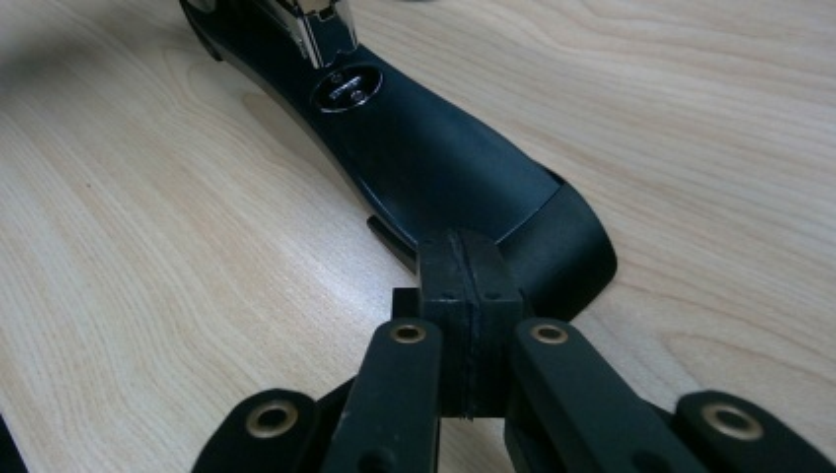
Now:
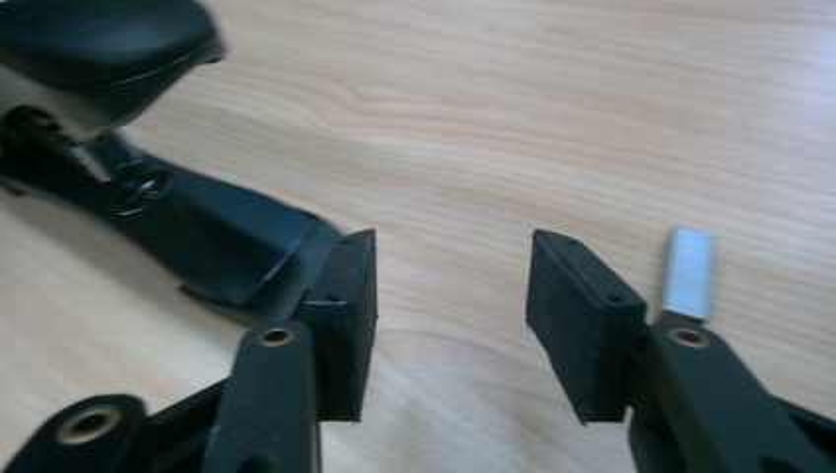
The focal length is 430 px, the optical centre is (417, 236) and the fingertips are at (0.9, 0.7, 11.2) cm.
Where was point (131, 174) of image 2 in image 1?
[341, 64]
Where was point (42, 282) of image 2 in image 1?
[226, 188]
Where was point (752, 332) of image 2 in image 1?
out of view
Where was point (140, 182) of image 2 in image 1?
[348, 76]
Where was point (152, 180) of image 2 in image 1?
[359, 76]
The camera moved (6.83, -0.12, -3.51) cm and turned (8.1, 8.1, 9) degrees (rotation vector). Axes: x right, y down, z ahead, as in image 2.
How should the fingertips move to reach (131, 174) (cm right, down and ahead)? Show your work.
Match in image 1: (341, 64)
Lens distortion: small
With the camera's turn undone = (341, 64) rotated by (-8.1, -8.1, -9) degrees = (260, 144)
Parallax in x = 260 - 131 = 129 px
Pixels from centre = 260 - 417 = -157 px
Depth = (focal length × move right - pixels from centre × move ahead) / parallax = (430 × 6.83 - (-157) × (-3.51)) / 129 = (2936.9 - 551.07) / 129 = 2385.83 / 129 = 18.5 cm
Right of the camera = (x - centre x) × depth / focal length = (131 - 417) × 18.5 / 430 = -12.3 cm
Down from the camera = (y - centre y) × depth / focal length = (174 - 236) × 18.5 / 430 = -2.7 cm
Offset = (right, down, depth) - fingertips = (-12.3, -2.7, 18.5) - (0.9, 0.7, 11.2) = (-13.2, -3.4, 7.3) cm
Between the fingers? no
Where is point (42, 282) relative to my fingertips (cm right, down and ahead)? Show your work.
Match in image 1: (226, 188)
Lens distortion: small
With the camera's turn undone = (226, 188) rotated by (-8.1, -8.1, -9) degrees = (147, 285)
Parallax in x = 147 - 42 = 105 px
Pixels from centre = 147 - 417 = -270 px
Depth = (focal length × move right - pixels from centre × move ahead) / parallax = (430 × 6.83 - (-270) × (-3.51)) / 105 = (2936.9 - 947.7) / 105 = 1989.2 / 105 = 18.9 cm
Right of the camera = (x - centre x) × depth / focal length = (42 - 417) × 18.9 / 430 = -16.5 cm
Down from the camera = (y - centre y) × depth / focal length = (282 - 236) × 18.9 / 430 = 2.0 cm
Offset = (right, down, depth) - fingertips = (-16.5, 2.0, 18.9) - (0.9, 0.7, 11.2) = (-17.4, 1.3, 7.7) cm
Between the fingers? no
